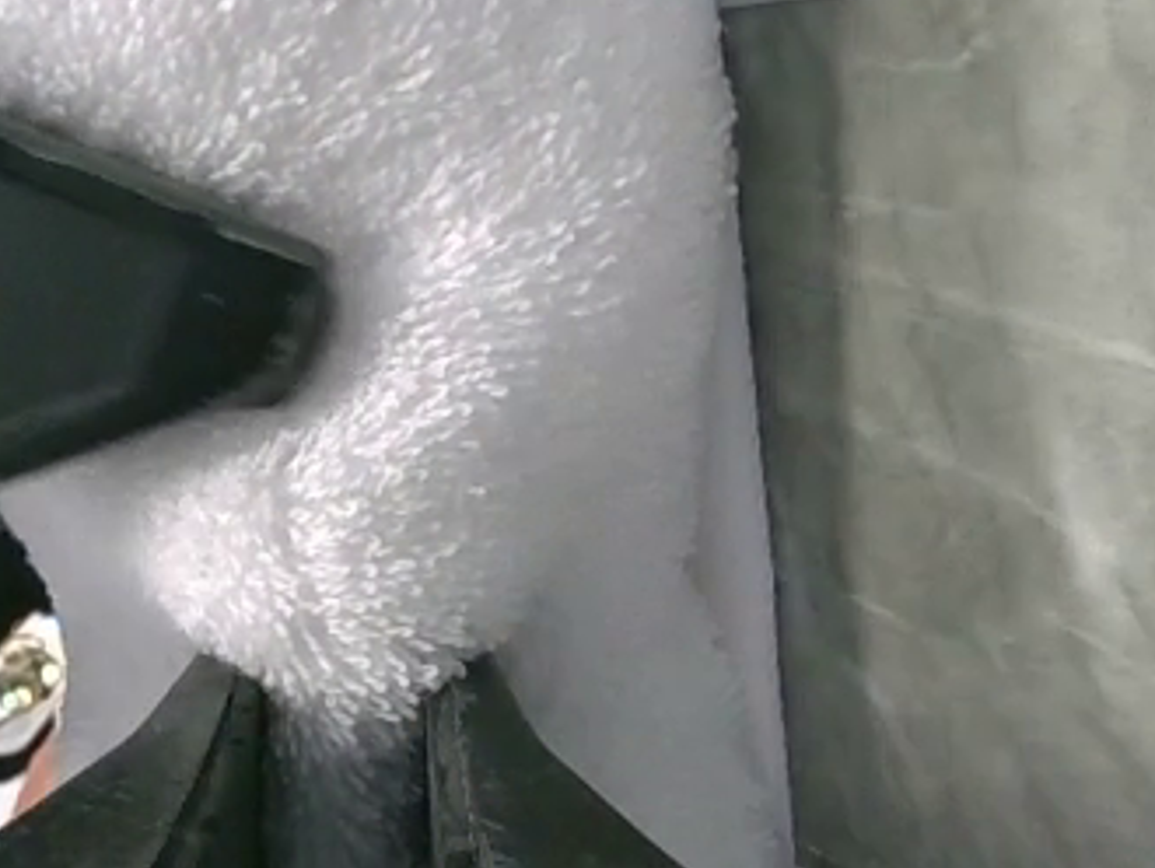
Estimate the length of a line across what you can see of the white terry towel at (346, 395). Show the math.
Actual size: about 7.7 cm
Edge pixels: (9, 501), (738, 274)
Size in pixels = sqrt((738 - 9)^2 + (501 - 274)^2) = 764 px
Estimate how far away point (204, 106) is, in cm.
11.5
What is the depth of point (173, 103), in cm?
11.5
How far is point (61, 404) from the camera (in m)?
0.11
